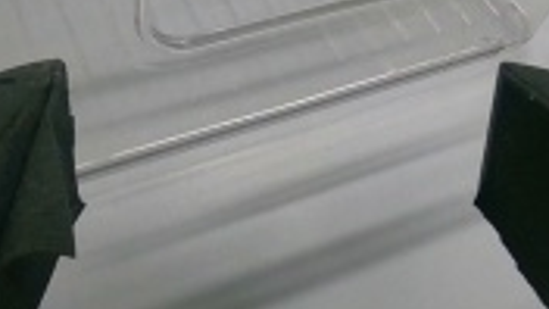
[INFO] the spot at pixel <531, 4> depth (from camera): 17.9 cm.
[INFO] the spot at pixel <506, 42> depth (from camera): 19.3 cm.
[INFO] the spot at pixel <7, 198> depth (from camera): 8.1 cm.
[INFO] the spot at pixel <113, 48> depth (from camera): 11.7 cm.
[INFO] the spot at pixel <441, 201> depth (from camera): 16.1 cm.
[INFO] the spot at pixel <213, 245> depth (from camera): 14.4 cm.
